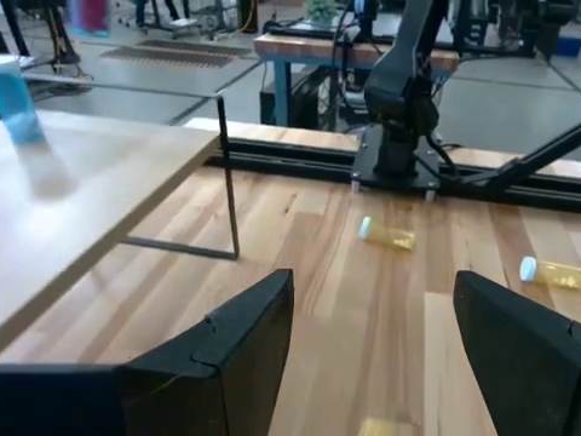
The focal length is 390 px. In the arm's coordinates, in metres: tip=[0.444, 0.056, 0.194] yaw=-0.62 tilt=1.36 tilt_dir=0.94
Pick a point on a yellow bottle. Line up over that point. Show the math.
Yellow bottle: at (539, 271)
Where the gripper would land: below the picture
Offset right in the picture ≈ 0.204 m
Offset up in the picture ≈ 0.246 m
Picture right, in the arm's axes = (cos(yaw), sin(yaw)) = (cos(-0.62), sin(-0.62)) = (0.814, -0.581)
Picture up, in the arm's axes = (-sin(yaw), cos(yaw)) = (0.581, 0.814)
Move = offset right × picture right + offset up × picture up = 0.204 × (0.814, -0.581) + 0.246 × (0.581, 0.814) = (0.309, 0.082) m
Target = tip + move = (0.444, 0.056) + (0.309, 0.082) = (0.753, 0.138) m
Length of the move = √(0.309² + 0.082²) = 0.320 m
Lined up before moving (within 0.02 m)? 0.320 ≥ 0.02, so no
